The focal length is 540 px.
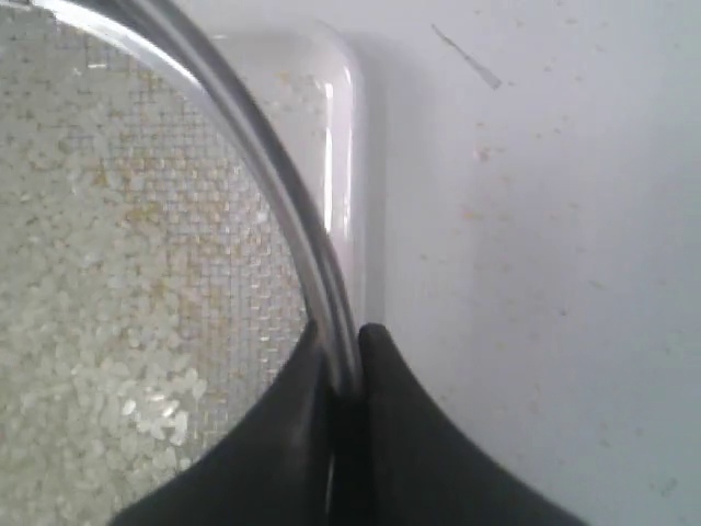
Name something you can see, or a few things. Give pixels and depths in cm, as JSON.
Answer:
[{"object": "tray", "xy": [341, 132], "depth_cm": 21.8}, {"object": "steel wall", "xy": [253, 144], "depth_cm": 9.5}]

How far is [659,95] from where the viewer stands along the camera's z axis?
0.213 meters

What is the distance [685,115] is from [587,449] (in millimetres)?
132

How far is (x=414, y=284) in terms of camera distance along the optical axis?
212mm

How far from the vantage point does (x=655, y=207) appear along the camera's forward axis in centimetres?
20.8

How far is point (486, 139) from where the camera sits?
0.711 ft

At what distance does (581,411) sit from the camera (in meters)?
0.203

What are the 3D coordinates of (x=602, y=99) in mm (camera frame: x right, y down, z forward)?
(101, -52, 215)

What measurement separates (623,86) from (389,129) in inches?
3.66

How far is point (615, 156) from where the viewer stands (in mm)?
211

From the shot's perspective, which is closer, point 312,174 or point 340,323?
point 340,323

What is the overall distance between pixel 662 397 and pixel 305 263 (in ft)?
0.561

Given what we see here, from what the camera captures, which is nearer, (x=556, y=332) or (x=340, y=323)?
(x=340, y=323)

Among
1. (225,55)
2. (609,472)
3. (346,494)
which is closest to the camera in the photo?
(346,494)

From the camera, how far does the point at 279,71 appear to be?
22.4 centimetres

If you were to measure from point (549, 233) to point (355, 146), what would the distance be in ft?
0.272

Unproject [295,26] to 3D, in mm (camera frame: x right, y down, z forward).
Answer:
(-21, -85, 225)

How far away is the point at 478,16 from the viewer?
0.224 meters
